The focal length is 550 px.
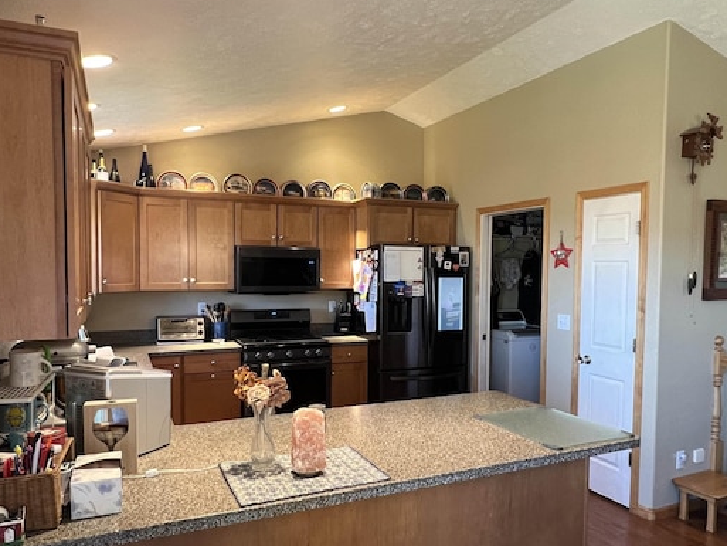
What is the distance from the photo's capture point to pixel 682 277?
3.51 meters

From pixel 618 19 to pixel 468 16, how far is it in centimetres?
99

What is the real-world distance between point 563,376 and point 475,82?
257 centimetres

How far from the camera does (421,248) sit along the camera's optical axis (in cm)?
512

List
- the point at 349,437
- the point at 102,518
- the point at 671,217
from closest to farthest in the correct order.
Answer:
1. the point at 102,518
2. the point at 349,437
3. the point at 671,217

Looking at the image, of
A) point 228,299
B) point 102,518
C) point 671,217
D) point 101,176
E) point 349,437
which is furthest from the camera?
point 228,299

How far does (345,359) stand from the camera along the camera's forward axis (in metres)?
4.97

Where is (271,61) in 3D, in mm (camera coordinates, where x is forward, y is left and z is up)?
(3299, 544, 1244)

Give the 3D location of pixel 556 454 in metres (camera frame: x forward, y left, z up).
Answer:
(1.96, -0.70, -0.66)

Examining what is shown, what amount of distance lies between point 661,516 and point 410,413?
2174 mm

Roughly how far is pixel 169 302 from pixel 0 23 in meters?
3.61

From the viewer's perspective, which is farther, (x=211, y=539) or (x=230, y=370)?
(x=230, y=370)

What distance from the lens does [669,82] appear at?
342cm

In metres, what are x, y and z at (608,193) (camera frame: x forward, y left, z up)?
(3.77, -1.68, 0.54)

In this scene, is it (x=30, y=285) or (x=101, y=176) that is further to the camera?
(x=101, y=176)

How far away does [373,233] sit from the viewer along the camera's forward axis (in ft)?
16.9

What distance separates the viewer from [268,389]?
1733mm

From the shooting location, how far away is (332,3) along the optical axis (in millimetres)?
2698

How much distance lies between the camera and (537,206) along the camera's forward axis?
4.43 m

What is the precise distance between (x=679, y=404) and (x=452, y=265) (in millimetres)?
2235

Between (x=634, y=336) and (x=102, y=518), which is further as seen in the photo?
(x=634, y=336)

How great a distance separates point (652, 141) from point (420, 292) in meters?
2.31

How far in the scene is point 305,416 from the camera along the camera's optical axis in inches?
68.9
